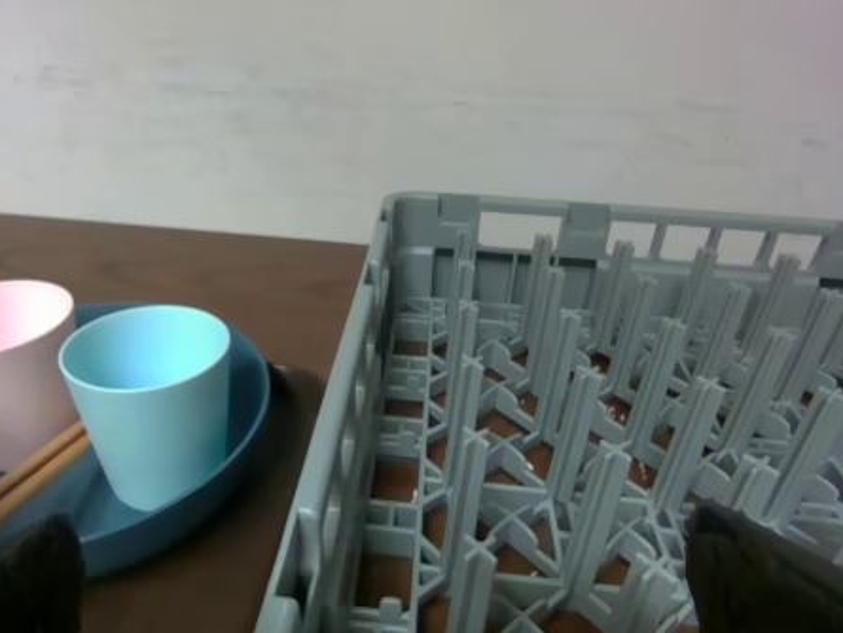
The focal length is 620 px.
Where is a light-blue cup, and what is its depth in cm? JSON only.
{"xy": [143, 361], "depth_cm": 31.4}
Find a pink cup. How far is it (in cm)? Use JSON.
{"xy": [21, 313], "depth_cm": 32.9}
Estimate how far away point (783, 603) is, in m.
0.071
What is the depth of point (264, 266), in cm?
56.8
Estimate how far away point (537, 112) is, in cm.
53.2
